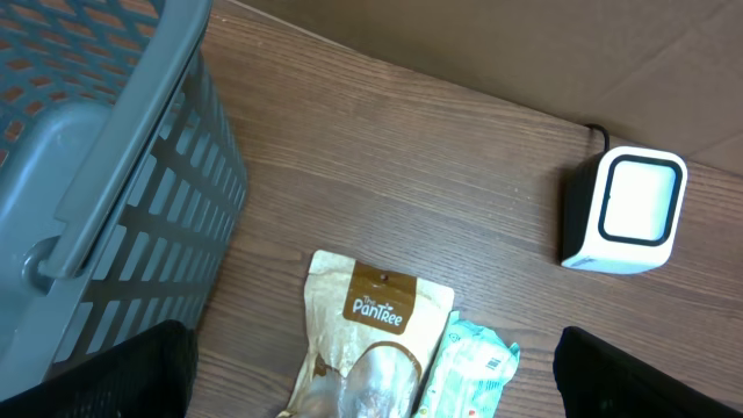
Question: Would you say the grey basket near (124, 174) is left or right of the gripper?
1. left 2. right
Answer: 1

